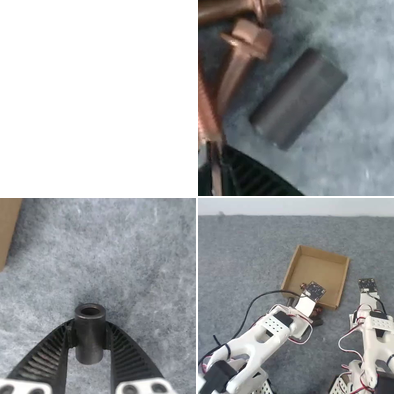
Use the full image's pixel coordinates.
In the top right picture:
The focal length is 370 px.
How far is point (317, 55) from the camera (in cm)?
13.9
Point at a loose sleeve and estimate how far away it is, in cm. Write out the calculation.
Pixel: (299, 100)
Opposite edges: (264, 138), (329, 61)
Apparent size = sqrt((329 - 264)^2 + (138 - 61)^2) = 101 px
Physical size ≈ 3.8 cm
Depth = focal length * physical size / apparent size = 370 * 3.8 / 101 = 13.9 cm
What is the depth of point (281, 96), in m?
0.141
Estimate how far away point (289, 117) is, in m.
0.140
